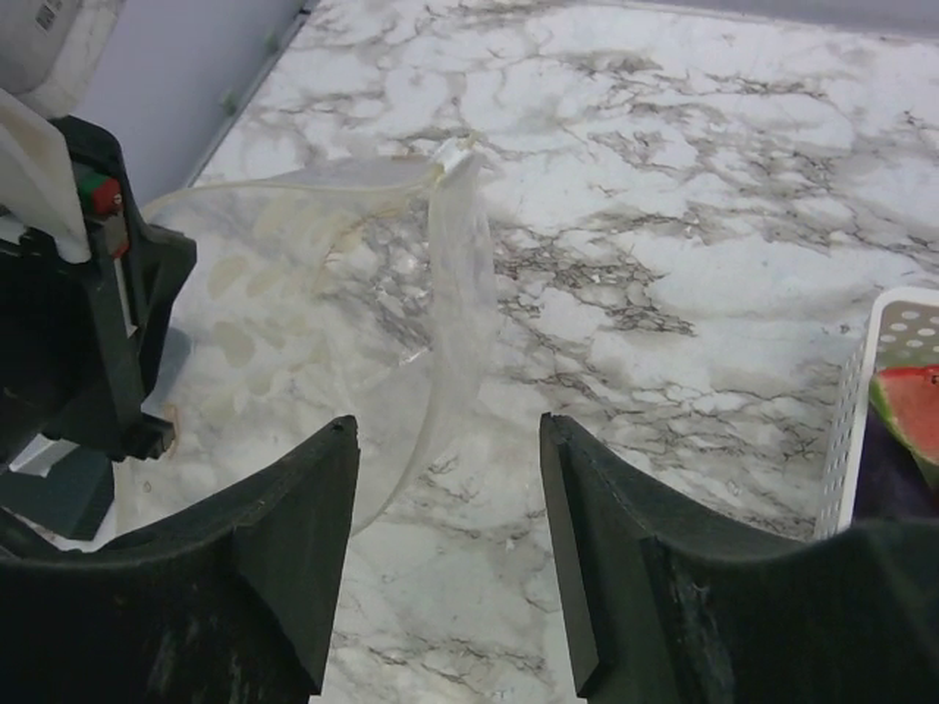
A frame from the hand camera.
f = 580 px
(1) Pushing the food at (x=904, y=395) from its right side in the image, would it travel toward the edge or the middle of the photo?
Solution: The middle
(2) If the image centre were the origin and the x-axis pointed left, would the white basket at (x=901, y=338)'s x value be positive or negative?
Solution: Negative
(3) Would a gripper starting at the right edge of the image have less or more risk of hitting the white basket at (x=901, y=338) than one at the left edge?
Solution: More
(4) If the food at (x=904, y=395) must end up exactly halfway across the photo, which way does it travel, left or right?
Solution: Left
